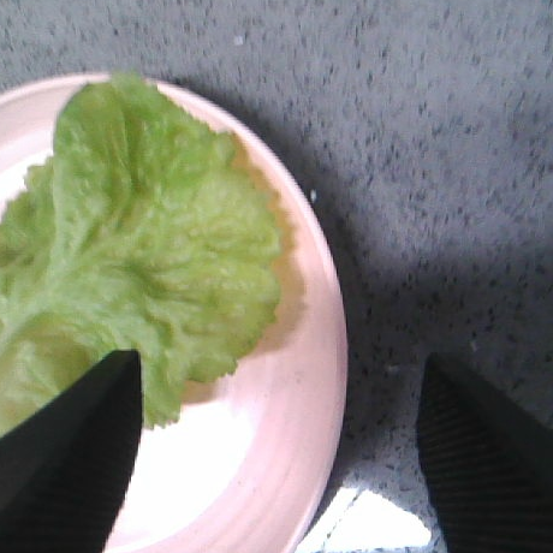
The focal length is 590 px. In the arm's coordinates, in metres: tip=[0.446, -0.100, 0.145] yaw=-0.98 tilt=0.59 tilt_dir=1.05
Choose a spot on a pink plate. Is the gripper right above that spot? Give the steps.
Pink plate: pixel (230, 481)
Where the gripper would land: (337, 380)
Offset right in the image ≈ -0.037 m
Offset up in the image ≈ -0.034 m
Image right, in the arm's axes = (cos(yaw), sin(yaw)) = (cos(-0.98), sin(-0.98)) = (0.557, -0.830)
Image up, in the arm's axes = (-sin(yaw), cos(yaw)) = (0.830, 0.557)
Move = offset right × image right + offset up × image up = -0.037 × (0.557, -0.830) + (-0.034) × (0.830, 0.557) = (-0.049, 0.012) m
New position = tip + move = (0.446, -0.100) + (-0.049, 0.012) = (0.397, -0.088) m
Distance to move = √((-0.049)² + 0.012²) = 0.050 m
Lined up (within 0.02 m)? 0.050 ≥ 0.02, so no
